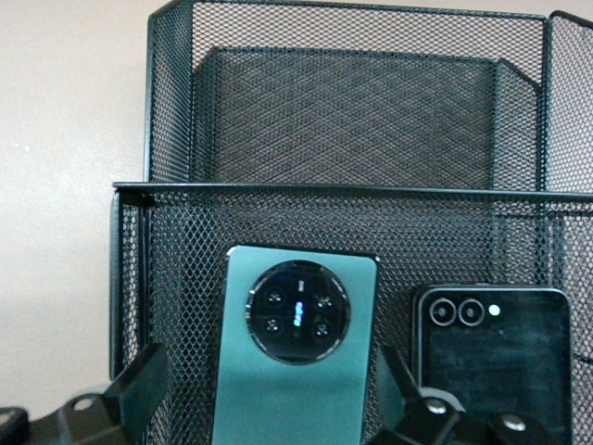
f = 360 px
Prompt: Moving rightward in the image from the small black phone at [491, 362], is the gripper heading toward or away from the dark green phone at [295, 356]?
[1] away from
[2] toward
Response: 1

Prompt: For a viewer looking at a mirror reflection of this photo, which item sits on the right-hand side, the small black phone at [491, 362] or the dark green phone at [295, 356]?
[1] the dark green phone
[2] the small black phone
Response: 1

